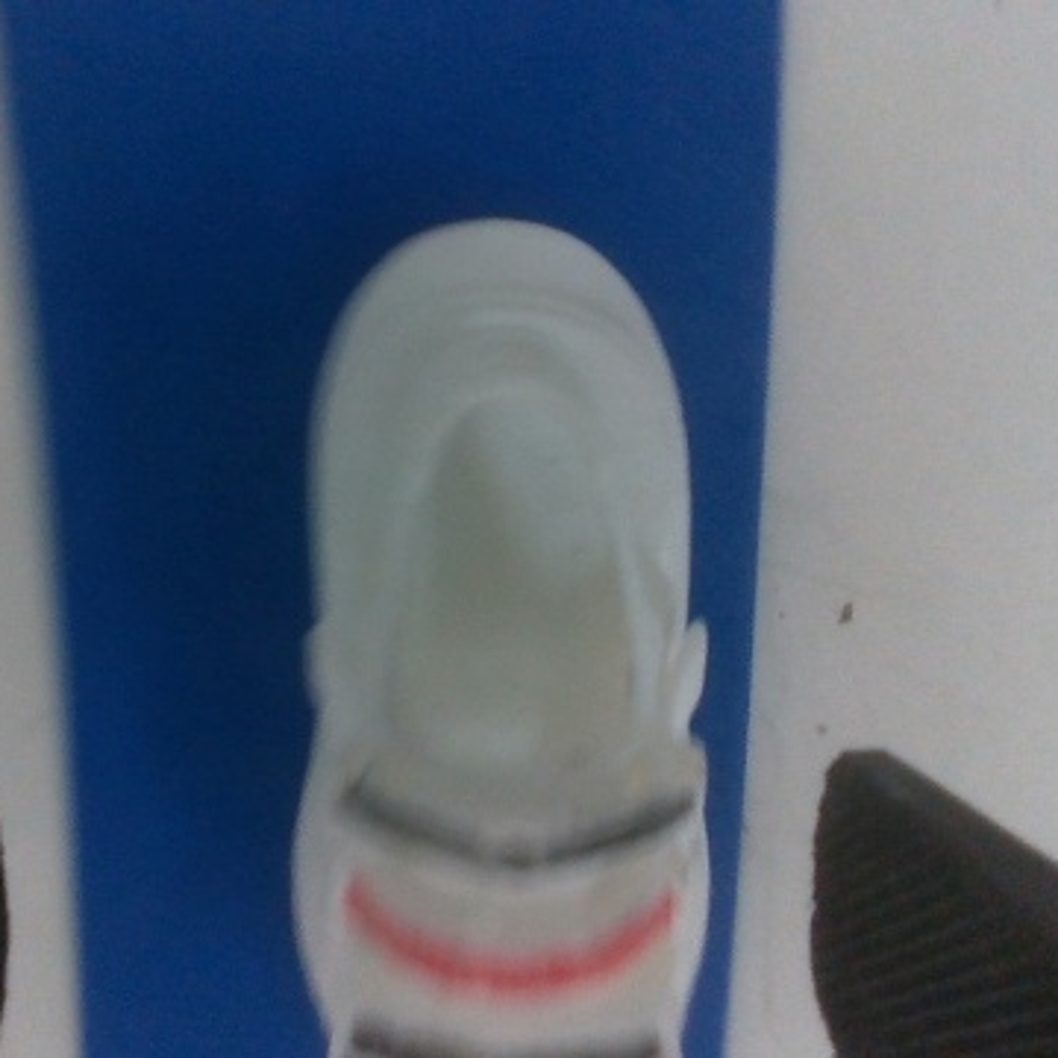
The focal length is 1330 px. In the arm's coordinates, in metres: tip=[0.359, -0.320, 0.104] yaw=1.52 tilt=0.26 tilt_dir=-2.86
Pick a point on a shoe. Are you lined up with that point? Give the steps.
Shoe: pixel (509, 559)
Spot straight below the gripper: (438, 708)
Offset right in the picture ~ 0.010 m
Offset up in the picture ~ 0.019 m
Picture right, in the arm's axes = (cos(yaw), sin(yaw)) = (cos(1.52), sin(1.52)) = (0.051, 0.999)
Picture up, in the arm's axes = (-sin(yaw), cos(yaw)) = (-0.999, 0.051)
Move = offset right * picture right + offset up * picture up = 0.010 * (0.051, 0.999) + 0.019 * (-0.999, 0.051) = (-0.018, 0.011) m
Goal = tip + move = (0.359, -0.320) + (-0.018, 0.011) = (0.341, -0.309) m
Distance to move = sqrt((-0.018)**2 + 0.011**2) = 0.021 m
Lined up (within 0.02 m)? 0.021 >= 0.02, so no
